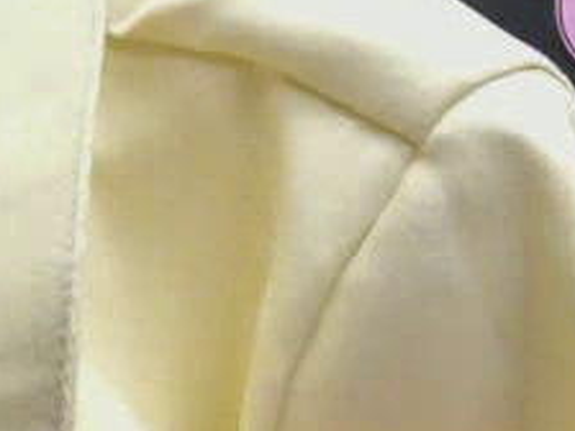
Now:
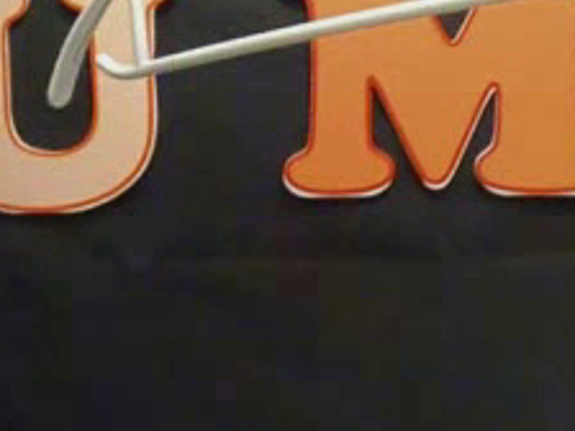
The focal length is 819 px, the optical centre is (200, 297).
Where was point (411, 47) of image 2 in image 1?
hidden
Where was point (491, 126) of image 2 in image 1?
hidden
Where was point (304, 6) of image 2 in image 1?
out of view
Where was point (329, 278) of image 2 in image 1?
out of view
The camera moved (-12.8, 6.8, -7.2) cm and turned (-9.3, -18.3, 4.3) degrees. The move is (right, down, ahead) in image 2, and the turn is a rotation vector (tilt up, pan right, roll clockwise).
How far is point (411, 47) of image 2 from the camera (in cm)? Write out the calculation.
Match in image 1: hidden, so can't triangulate
Estimated depth ≈ 89.1 cm
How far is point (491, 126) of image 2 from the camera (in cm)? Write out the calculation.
Match in image 1: hidden, so can't triangulate
Estimated depth ≈ 90.2 cm
